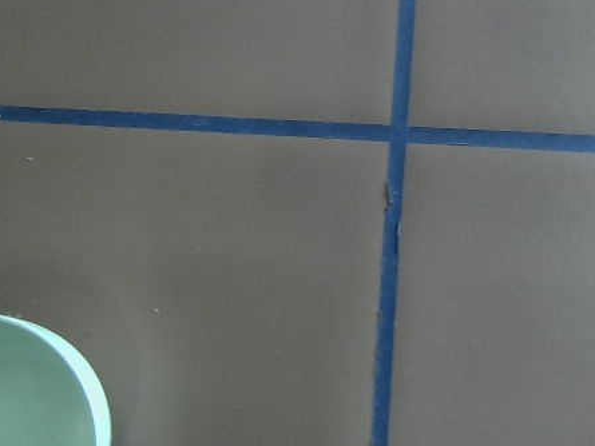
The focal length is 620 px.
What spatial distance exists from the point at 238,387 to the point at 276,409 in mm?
26

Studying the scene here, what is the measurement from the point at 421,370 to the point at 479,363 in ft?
0.108

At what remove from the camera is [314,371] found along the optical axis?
36.4 centimetres

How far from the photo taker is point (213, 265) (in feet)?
1.235

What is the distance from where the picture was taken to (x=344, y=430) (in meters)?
0.360

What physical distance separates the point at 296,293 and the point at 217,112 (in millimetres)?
121

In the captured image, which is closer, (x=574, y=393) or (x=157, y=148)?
(x=574, y=393)

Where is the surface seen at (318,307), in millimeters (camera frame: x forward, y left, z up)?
(366, -13, -50)

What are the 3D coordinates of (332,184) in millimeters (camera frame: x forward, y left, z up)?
(369, -21, 23)

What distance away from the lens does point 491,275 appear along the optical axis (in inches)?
13.95

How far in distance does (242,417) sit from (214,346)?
4.5cm

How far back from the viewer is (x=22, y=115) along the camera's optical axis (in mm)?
398

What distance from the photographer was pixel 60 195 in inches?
15.42

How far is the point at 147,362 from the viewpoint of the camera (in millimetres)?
379

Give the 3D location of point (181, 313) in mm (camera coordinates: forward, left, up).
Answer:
(377, 70, -55)

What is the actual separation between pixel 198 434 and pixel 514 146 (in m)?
0.253

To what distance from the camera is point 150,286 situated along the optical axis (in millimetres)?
381

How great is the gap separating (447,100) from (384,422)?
7.58 inches

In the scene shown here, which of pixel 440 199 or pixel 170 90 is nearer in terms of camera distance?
pixel 440 199

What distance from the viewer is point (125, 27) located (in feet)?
1.287
